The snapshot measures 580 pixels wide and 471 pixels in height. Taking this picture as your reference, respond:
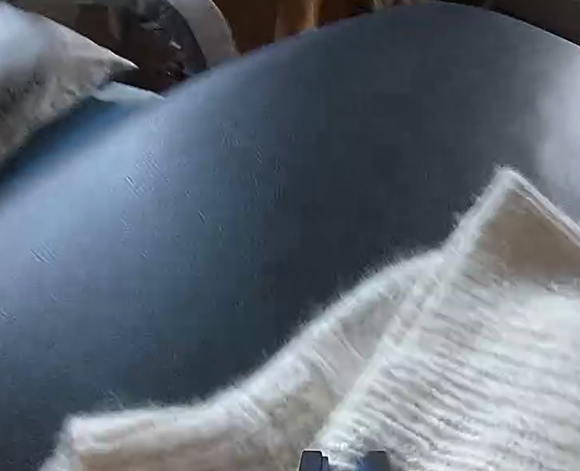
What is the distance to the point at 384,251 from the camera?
0.653ft

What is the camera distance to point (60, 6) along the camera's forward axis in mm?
611

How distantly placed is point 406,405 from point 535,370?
0.045 m

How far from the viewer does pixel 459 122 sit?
0.281 m

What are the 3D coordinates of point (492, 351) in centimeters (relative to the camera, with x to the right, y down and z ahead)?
(6.3, 3.5, 14.1)

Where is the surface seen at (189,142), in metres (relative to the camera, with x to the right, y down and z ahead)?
(-0.053, -0.051, 0.256)

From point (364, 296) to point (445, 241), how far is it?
64 millimetres

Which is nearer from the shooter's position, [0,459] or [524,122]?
[0,459]

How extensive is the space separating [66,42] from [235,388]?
64.1 cm

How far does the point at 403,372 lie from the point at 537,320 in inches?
2.08

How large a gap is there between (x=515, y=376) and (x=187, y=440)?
3.93 inches

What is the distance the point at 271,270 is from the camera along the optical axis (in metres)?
0.190

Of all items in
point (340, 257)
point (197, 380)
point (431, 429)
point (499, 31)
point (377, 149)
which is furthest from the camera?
point (499, 31)

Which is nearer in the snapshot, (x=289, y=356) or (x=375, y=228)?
(x=289, y=356)

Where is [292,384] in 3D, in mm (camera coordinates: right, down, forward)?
(0, 43, 138)

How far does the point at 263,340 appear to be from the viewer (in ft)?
0.544

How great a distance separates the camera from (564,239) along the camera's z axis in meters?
0.166

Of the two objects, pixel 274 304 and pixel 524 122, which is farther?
pixel 524 122

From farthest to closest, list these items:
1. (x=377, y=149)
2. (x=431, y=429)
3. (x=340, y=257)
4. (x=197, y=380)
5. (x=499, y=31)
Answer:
(x=499, y=31) → (x=377, y=149) → (x=340, y=257) → (x=197, y=380) → (x=431, y=429)

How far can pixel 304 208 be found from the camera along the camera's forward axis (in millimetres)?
217

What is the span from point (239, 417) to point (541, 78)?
35.6 centimetres

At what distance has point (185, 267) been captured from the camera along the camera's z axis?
19.1 cm

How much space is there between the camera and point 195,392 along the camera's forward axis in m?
0.150
